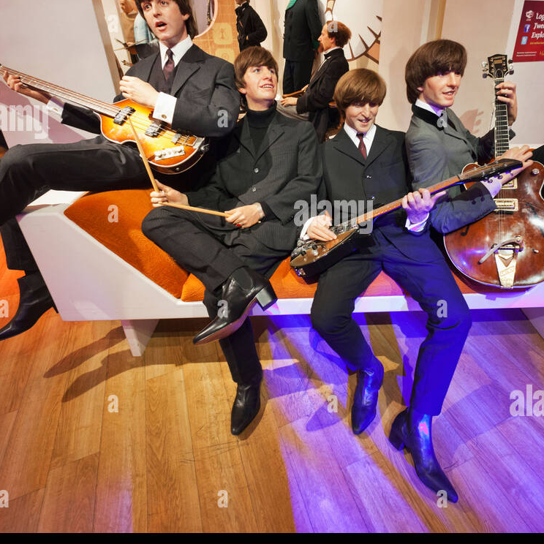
[request] Quick one: depth of the orange cushion? No need to be exact.
[reply] Its depth is about 1.6 m.
[request] What depth would a depth sensor at the camera report for the brown electric guitar at (512, 221)? No need to be exact.
[reply] The brown electric guitar at (512, 221) sits about 1.6 m away.
